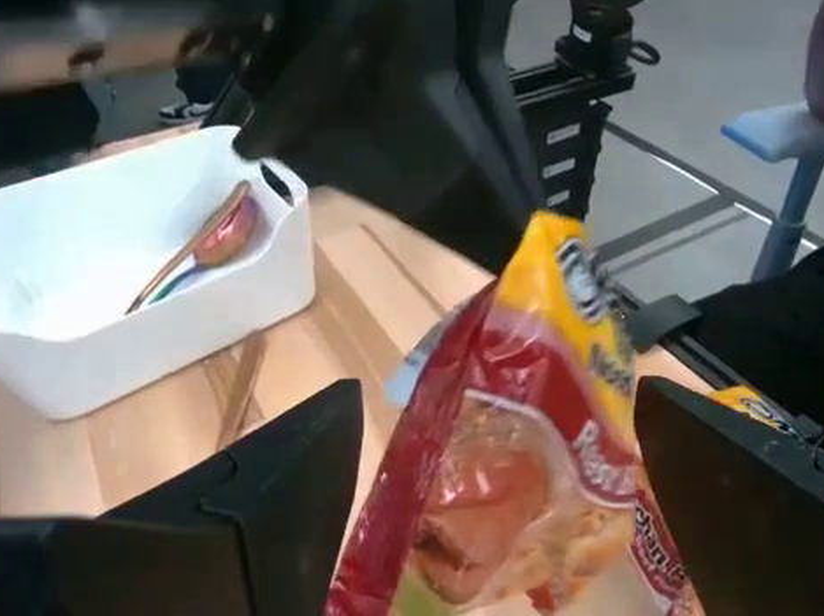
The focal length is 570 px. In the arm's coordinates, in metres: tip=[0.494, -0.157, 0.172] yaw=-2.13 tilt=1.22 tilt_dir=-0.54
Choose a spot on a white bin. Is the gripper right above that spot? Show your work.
White bin: pixel (50, 246)
Going straight down, the gripper lands at: (508, 470)
Gap right in the picture ≈ -0.292 m
Gap up in the picture ≈ 0.243 m
Picture right, in the arm's axes = (cos(yaw), sin(yaw)) = (cos(-2.13), sin(-2.13)) = (-0.531, -0.848)
Picture up, in the arm's axes = (-sin(yaw), cos(yaw)) = (0.848, -0.531)
Move = gap right * picture right + gap up * picture up = -0.292 * (-0.531, -0.848) + 0.243 * (0.848, -0.531) = (0.361, 0.119) m
New position = tip + move = (0.494, -0.157) + (0.361, 0.119) = (0.855, -0.038) m
Length of the move = sqrt(0.361^2 + 0.119^2) = 0.380 m
Lined up (within 0.02 m)? 0.380 >= 0.02, so no
